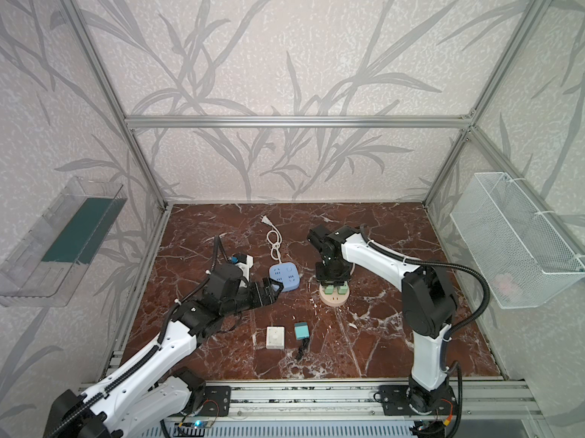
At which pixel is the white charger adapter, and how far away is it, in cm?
(275, 336), 84.0 cm
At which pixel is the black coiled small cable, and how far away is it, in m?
(306, 342), 0.841 m
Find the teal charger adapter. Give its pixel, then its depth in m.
(301, 328), 0.869 m
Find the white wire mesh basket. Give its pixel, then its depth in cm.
(535, 270), 60.9 cm
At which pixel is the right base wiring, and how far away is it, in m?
(434, 434), 0.725 m
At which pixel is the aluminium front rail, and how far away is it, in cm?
(486, 400), 76.8 cm
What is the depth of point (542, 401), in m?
0.739
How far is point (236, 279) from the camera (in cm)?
60.1
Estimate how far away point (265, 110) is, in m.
0.961
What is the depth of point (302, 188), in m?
1.230
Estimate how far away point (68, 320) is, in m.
0.748
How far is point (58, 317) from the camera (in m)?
0.714
